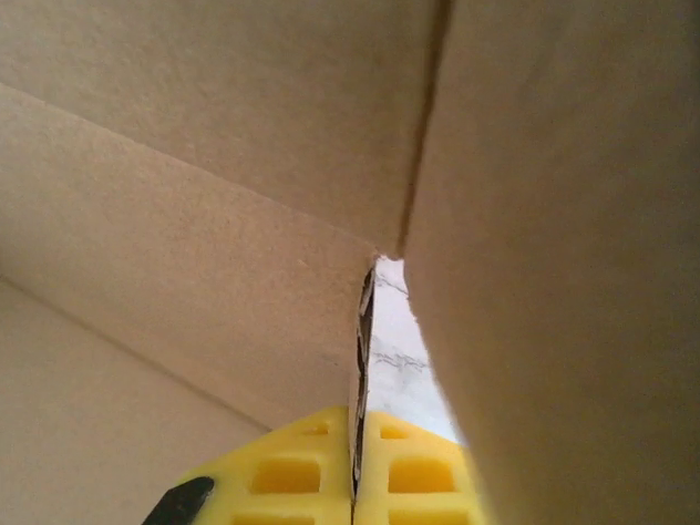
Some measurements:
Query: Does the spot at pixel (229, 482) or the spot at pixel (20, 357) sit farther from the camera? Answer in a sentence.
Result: The spot at pixel (20, 357) is deeper.
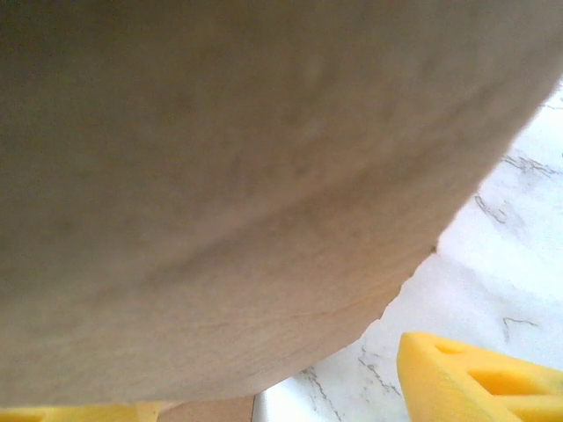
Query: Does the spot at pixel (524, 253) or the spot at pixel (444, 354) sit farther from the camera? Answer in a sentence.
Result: The spot at pixel (524, 253) is deeper.
